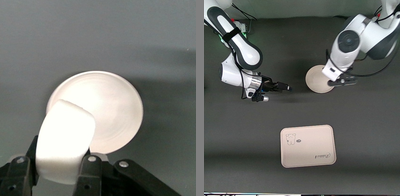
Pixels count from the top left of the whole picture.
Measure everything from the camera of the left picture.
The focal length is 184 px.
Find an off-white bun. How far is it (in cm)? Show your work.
Pixel: (64, 141)
Edges: (48, 180), (76, 105)
Size in pixels = √((76 − 48)² + (180 − 105)²) = 80 px
True size ≈ 5.6 cm
Distance from the camera = focal length × true size / size in pixels = 184 × 5.6 / 80 = 12.9 cm
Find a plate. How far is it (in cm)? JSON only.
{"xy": [111, 111], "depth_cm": 39.6}
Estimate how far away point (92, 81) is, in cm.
37.7
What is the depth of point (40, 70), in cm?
38.1
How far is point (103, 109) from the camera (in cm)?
39.6
